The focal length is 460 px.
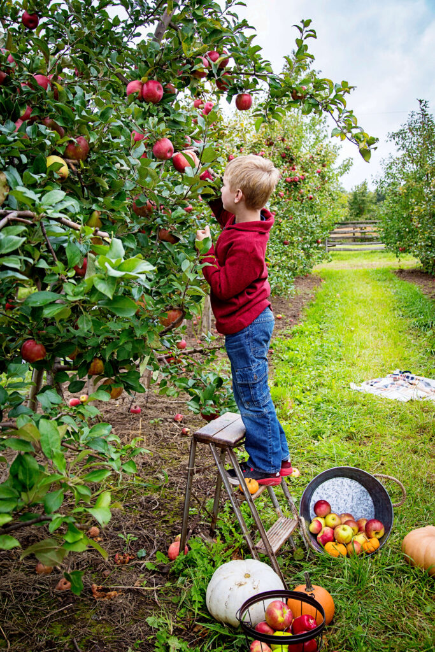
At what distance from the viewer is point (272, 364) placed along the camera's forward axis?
503 cm

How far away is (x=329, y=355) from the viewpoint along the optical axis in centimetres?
525

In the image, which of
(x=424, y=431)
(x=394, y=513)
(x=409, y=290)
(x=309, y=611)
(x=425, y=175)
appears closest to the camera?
(x=309, y=611)

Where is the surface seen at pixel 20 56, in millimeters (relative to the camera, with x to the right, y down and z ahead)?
(-758, -1036, 1771)

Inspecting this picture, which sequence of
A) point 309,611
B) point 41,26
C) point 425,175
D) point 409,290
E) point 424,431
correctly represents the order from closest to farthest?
point 309,611 < point 41,26 < point 424,431 < point 409,290 < point 425,175

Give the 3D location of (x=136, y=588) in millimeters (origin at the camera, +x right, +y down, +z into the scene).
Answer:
(-349, 1129, 1987)

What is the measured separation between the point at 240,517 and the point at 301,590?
35 cm

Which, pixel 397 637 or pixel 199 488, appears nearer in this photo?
pixel 397 637

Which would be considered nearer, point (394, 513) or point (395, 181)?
point (394, 513)

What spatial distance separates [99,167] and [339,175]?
64.8ft

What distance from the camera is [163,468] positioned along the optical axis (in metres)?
2.95

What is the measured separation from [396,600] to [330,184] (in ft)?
43.0

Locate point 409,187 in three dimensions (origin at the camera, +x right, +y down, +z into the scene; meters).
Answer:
(4.90, -3.54, 11.78)

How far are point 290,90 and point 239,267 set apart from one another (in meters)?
0.96

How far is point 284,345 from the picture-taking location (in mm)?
5582

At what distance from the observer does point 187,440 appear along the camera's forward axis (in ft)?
10.9

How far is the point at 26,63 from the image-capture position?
1812 mm

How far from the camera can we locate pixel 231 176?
2.02 m

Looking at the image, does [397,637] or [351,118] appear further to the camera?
[351,118]

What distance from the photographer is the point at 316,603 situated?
1580mm

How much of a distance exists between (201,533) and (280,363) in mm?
2840

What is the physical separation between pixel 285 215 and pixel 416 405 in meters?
5.14

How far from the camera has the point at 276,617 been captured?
1574 mm
